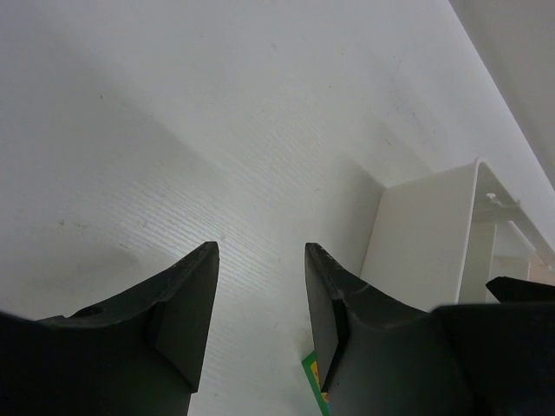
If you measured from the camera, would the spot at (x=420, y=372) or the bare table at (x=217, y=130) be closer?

The spot at (x=420, y=372).

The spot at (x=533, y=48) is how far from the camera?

49.8 centimeters.

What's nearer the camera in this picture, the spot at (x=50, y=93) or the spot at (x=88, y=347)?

The spot at (x=88, y=347).

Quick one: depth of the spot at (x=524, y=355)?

3.1 centimeters.

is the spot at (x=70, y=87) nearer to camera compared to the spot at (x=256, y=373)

Yes.

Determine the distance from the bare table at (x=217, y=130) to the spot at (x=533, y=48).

53.5 centimeters.

